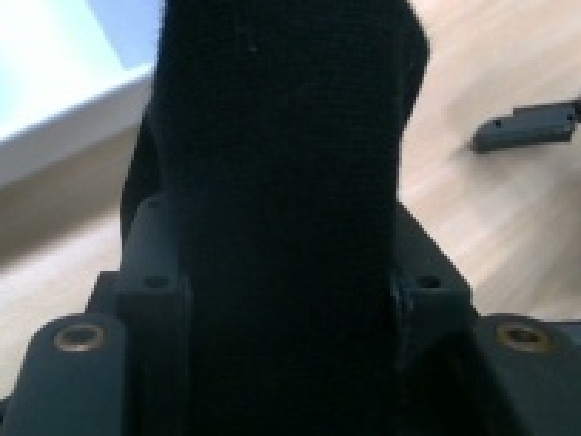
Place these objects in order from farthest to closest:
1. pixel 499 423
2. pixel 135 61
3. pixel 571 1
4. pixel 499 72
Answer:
pixel 571 1, pixel 499 72, pixel 135 61, pixel 499 423

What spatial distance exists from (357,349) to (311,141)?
27 millimetres

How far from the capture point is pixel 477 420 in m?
0.073

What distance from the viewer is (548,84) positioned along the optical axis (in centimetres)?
32.1

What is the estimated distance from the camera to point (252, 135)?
7.2 centimetres

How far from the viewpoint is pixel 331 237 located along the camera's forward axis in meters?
0.075

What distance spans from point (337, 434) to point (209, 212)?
1.26 inches

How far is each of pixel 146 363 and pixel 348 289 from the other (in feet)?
0.087

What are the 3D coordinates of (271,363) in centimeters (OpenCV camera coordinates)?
(-0.3, 1.8, 7.7)

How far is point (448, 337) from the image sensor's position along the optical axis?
0.080 metres

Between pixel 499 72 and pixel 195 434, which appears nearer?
pixel 195 434

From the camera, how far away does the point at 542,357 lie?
0.235 feet

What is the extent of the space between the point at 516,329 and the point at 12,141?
109mm

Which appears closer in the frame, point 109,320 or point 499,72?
point 109,320

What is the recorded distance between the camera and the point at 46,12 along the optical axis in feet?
0.689

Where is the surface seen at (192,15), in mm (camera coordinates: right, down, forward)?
(-12, -24, 70)

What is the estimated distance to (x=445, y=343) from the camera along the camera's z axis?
8.0 cm

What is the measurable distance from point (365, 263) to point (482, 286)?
0.711 ft

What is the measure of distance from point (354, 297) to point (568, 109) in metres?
0.222

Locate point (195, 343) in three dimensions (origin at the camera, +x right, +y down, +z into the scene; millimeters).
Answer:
(-12, 16, 77)

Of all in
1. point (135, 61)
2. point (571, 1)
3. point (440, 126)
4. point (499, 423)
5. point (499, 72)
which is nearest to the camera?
point (499, 423)

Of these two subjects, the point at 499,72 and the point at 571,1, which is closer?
the point at 499,72

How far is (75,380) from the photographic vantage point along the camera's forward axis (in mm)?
62
